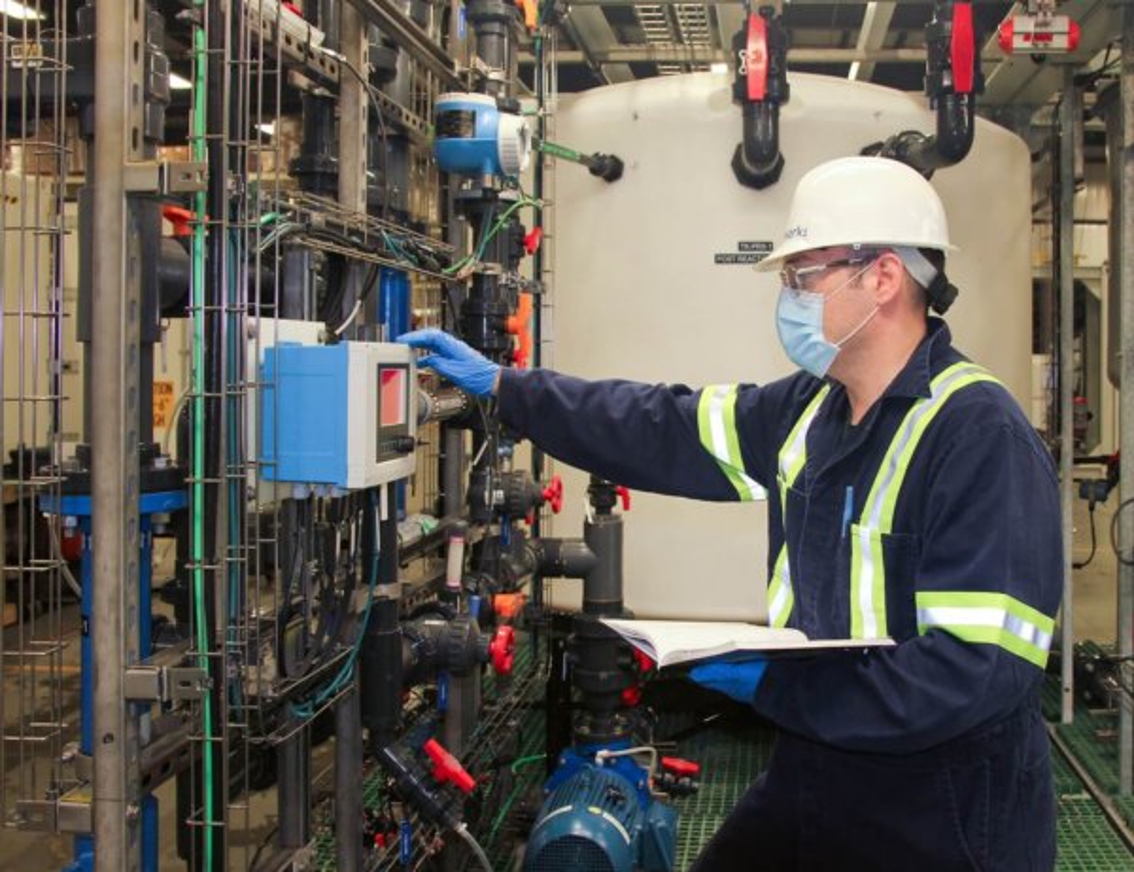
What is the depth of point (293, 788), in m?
2.164
